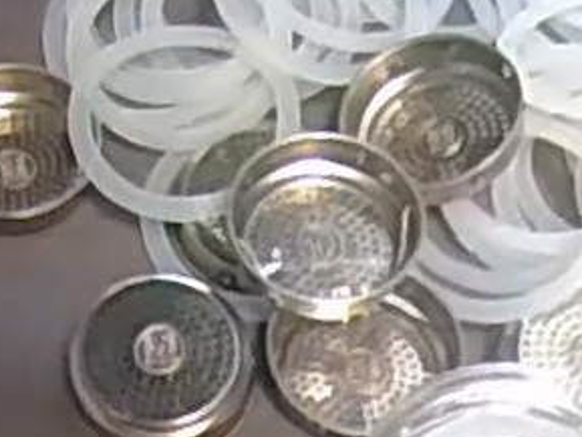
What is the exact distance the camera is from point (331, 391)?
1.121 feet

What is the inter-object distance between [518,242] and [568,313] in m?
0.026

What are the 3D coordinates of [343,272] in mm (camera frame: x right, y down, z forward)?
(13, 13, 349)

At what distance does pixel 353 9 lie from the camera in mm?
396

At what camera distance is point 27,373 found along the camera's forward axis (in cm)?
34.6

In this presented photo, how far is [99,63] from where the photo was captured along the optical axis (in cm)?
37.6

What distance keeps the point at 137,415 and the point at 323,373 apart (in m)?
0.047

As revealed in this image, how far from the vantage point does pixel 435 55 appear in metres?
0.371

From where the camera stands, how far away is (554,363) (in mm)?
339

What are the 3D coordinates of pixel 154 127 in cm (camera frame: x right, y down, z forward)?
(-3.6, -2.4, 37.3)

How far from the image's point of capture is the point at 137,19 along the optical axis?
0.396 metres

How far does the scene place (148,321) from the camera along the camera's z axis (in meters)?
0.334

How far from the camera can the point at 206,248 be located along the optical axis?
0.357 metres

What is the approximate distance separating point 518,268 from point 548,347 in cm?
2.6

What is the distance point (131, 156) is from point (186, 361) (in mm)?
64

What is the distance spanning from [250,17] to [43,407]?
0.115 m

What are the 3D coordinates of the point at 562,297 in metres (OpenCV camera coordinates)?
(0.064, 0.019, 0.343)
